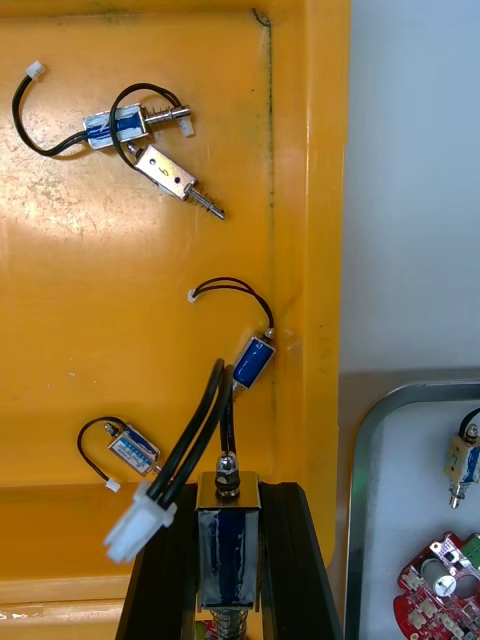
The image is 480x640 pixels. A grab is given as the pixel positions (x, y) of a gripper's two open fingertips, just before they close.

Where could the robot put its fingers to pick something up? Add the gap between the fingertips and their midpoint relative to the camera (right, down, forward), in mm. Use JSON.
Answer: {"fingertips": [[127, 193], [164, 65]], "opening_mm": 67, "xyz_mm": [-44, -93, 204]}

